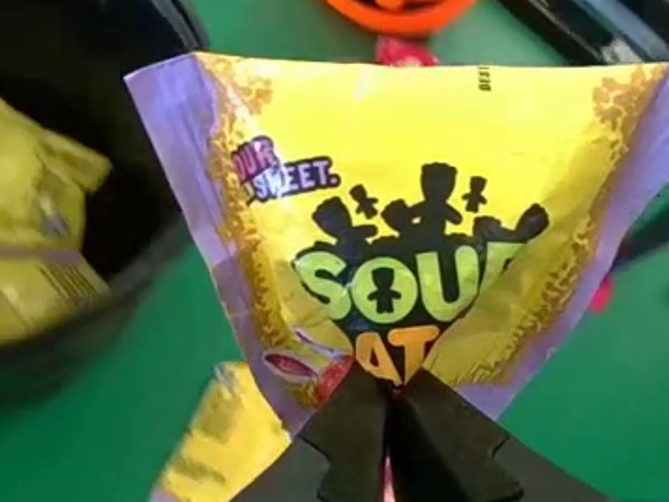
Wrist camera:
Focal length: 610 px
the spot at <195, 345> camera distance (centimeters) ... 30
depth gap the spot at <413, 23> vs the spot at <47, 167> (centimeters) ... 17
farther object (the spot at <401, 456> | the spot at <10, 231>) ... spot at <10, 231>
